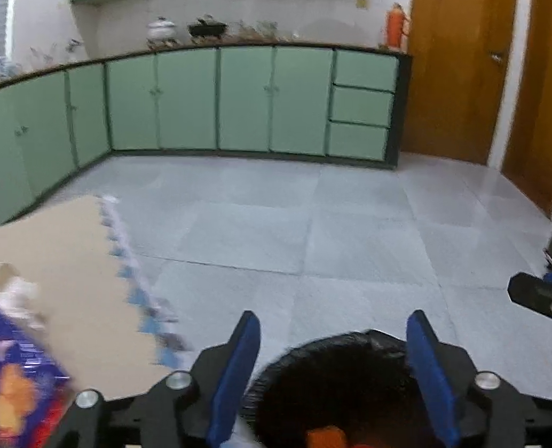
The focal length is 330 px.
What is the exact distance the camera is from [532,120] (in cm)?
195.5

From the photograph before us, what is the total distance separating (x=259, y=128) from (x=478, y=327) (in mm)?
1749

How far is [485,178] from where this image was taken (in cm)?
208.3

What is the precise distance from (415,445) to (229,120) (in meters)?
2.071

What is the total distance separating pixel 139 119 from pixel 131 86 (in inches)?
10.31

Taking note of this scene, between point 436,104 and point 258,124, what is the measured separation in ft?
4.721

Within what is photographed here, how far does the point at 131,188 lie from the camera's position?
181.1 cm

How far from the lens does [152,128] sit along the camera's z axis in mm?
2242

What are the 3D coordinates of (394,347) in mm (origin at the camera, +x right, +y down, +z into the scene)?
(176, 190, 452)

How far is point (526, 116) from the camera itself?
6.476ft

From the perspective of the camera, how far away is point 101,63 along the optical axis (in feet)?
6.607

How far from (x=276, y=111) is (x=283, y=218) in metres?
0.901

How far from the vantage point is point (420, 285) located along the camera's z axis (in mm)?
1053

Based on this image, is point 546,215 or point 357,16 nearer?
point 546,215

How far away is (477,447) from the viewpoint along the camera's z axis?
2.07 inches

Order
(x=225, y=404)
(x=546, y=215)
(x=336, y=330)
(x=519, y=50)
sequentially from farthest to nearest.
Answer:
(x=519, y=50) → (x=546, y=215) → (x=336, y=330) → (x=225, y=404)

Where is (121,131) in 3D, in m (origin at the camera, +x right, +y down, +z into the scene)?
(-1.232, -0.717, 2.298)

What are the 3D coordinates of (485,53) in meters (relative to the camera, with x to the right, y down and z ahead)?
(1.607, -1.434, 1.990)

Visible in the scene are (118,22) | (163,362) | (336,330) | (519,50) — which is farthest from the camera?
(118,22)

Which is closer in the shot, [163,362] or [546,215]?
[163,362]

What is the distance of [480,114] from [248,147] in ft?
6.262

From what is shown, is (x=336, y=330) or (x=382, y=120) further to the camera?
(x=382, y=120)

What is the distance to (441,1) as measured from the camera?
6.168ft
